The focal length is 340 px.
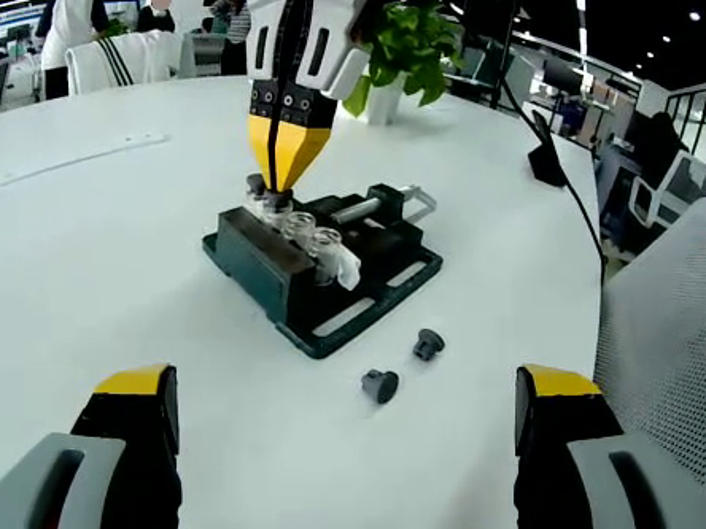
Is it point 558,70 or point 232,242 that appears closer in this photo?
point 232,242

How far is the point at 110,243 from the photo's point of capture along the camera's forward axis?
0.221 m

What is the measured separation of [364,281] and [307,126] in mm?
119

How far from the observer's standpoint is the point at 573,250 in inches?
14.48

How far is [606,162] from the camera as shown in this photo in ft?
7.824

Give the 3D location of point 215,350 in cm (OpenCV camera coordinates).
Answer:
(-7.7, 5.0, 17.5)

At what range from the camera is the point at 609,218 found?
7.276 feet

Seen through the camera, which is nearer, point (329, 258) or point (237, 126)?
point (329, 258)

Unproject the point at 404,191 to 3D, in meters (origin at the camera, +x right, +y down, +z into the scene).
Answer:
(0.048, -0.067, 0.301)

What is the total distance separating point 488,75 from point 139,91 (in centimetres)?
178.5

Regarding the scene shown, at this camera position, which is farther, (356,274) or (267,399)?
(356,274)

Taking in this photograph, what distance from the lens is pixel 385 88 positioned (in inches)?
24.44

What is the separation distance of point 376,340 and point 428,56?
58.1 centimetres

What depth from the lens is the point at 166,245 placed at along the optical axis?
0.237 meters

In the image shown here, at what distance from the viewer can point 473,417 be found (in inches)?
6.64

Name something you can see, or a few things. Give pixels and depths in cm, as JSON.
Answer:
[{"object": "stoppers", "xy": [377, 385], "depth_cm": 16.4}]

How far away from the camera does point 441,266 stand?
0.280 m

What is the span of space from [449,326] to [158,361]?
0.614ft
